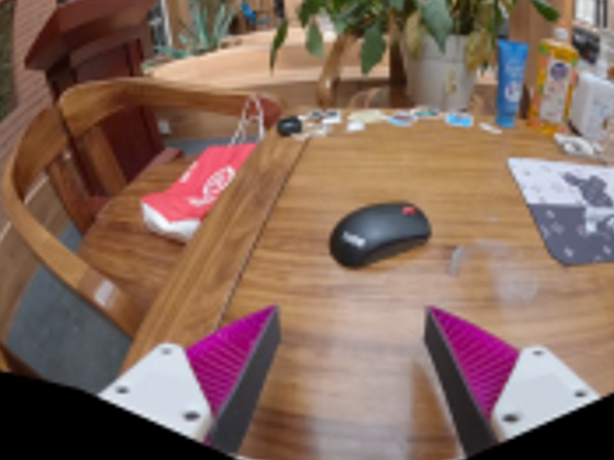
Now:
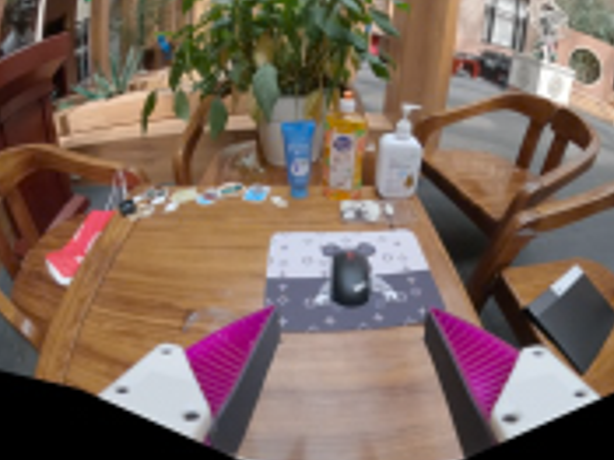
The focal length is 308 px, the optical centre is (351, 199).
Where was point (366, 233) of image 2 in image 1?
[589, 167]
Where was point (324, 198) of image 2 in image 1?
[532, 130]
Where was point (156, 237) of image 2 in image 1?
[348, 157]
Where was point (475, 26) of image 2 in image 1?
hidden
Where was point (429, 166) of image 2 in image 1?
hidden
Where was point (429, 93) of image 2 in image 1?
hidden
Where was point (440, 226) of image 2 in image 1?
hidden
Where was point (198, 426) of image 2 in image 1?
on the gripper
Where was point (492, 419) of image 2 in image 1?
on the gripper
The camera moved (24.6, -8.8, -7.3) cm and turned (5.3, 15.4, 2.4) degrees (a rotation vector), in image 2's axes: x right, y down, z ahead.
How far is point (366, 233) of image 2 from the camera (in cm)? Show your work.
In image 1: (589, 167)
Lens distortion: too large to triangulate
Depth by eye ~ 55.2 cm
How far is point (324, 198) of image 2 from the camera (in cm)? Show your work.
In image 1: (532, 130)
Lens distortion: too large to triangulate
Depth by eye ~ 64.5 cm
